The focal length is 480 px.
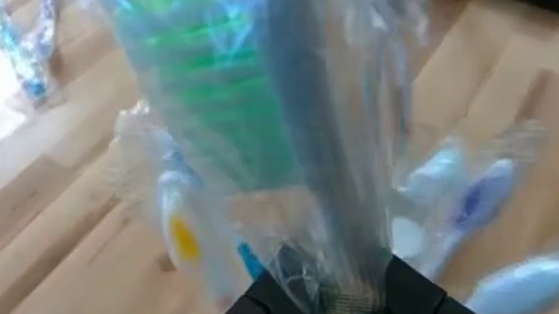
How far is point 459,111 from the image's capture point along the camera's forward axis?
15.98 inches

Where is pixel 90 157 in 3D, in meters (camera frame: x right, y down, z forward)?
(-0.153, 0.000, 0.385)

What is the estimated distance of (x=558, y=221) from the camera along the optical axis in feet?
1.110

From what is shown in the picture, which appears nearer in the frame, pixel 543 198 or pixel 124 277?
pixel 124 277

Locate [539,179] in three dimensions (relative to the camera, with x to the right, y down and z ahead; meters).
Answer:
(0.198, 0.017, 0.361)

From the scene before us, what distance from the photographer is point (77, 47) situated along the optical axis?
18.41 inches

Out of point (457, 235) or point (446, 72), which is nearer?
point (457, 235)

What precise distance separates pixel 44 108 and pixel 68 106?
0.82 inches

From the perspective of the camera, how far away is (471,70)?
436mm

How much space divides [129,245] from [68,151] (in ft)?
0.358

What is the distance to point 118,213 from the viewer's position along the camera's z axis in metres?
0.352

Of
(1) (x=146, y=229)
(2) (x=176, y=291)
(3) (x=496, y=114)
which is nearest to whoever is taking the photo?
(2) (x=176, y=291)

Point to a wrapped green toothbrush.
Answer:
[251,99]

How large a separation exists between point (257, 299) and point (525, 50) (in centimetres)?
46.3

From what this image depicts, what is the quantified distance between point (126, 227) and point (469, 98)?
0.995 feet

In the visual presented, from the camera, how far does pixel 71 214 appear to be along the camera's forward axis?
352mm

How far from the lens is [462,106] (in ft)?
1.343

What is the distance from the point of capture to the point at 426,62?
0.443 metres
